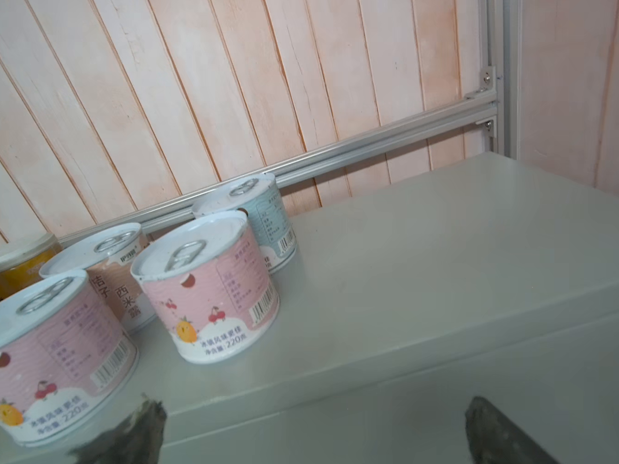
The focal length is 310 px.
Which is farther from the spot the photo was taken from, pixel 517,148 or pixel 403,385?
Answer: Pixel 517,148 lies farther out.
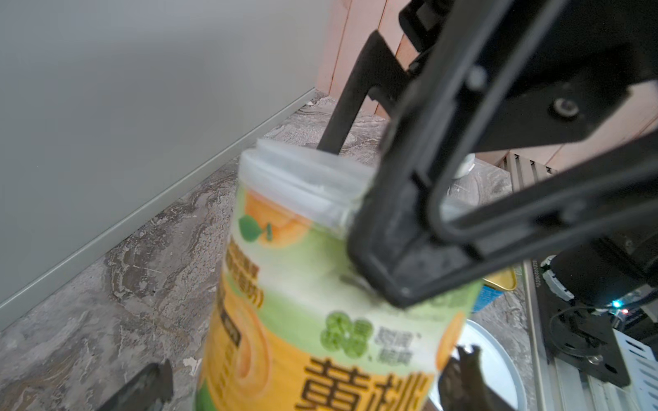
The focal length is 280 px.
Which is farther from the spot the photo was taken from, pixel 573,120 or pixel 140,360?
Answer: Pixel 140,360 lies farther out.
